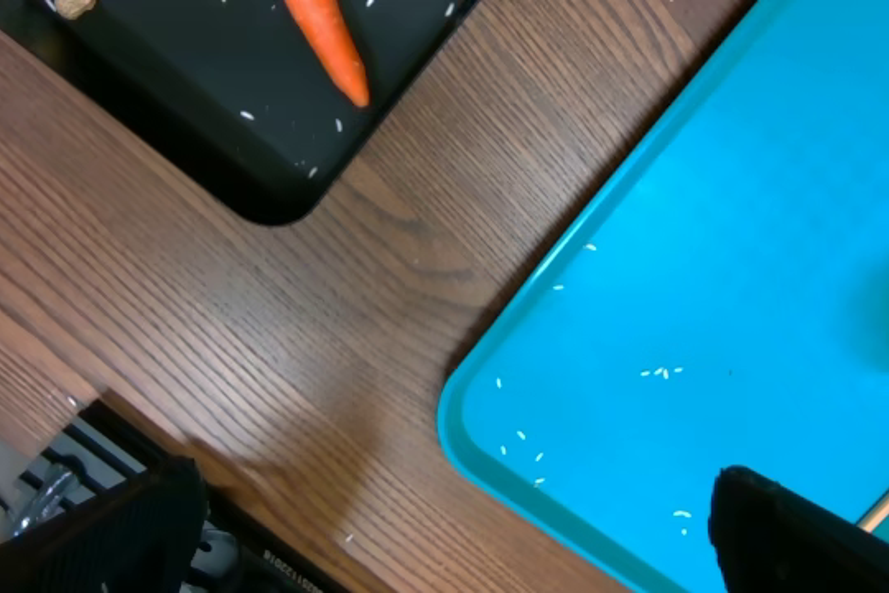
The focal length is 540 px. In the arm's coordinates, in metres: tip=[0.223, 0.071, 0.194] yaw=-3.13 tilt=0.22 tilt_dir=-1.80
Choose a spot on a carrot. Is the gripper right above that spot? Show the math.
Carrot: at (338, 42)
Spot straight below the gripper: (437, 270)
Offset right in the image ≈ -0.046 m
Offset up in the image ≈ 0.110 m
Image right, in the arm's axes = (cos(yaw), sin(yaw)) = (cos(-3.13), sin(-3.13)) = (-1.000, -0.012)
Image up, in the arm's axes = (-sin(yaw), cos(yaw)) = (0.012, -1.000)
Move = offset right × image right + offset up × image up = -0.046 × (-1.000, -0.012) + 0.110 × (0.012, -1.000) = (0.047, -0.109) m
Goal = tip + move = (0.223, 0.071) + (0.047, -0.109) = (0.270, -0.038) m
Length of the move = √(0.047² + (-0.109)²) = 0.119 m
Lined up (within 0.02 m)? 0.119 ≥ 0.02, so no
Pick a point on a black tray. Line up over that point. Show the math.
Black tray: at (181, 63)
Spot straight below the gripper: (437, 270)
Offset right in the image ≈ -0.126 m
Offset up in the image ≈ 0.103 m
Image right, in the arm's axes = (cos(yaw), sin(yaw)) = (cos(-3.13), sin(-3.13)) = (-1.000, -0.012)
Image up, in the arm's axes = (-sin(yaw), cos(yaw)) = (0.012, -1.000)
Move = offset right × image right + offset up × image up = -0.126 × (-1.000, -0.012) + 0.103 × (0.012, -1.000) = (0.127, -0.101) m
Goal = tip + move = (0.223, 0.071) + (0.127, -0.101) = (0.350, -0.030) m
Length of the move = √(0.127² + (-0.101)²) = 0.162 m
Lined up before moving (within 0.02 m)? 0.162 ≥ 0.02, so no
